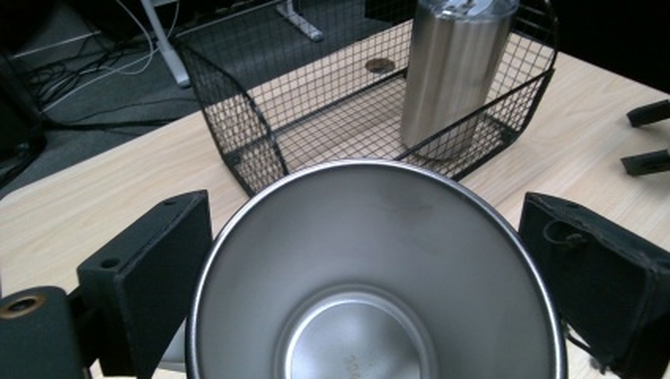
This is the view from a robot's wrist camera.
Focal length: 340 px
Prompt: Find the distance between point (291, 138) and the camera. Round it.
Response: 46 cm

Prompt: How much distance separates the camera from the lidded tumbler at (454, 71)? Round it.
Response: 32 cm

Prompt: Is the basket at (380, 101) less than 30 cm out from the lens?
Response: no

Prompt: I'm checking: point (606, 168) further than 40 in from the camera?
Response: no

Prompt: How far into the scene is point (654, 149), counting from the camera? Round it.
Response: 42 cm

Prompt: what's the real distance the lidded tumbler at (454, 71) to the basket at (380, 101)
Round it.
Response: 19 cm

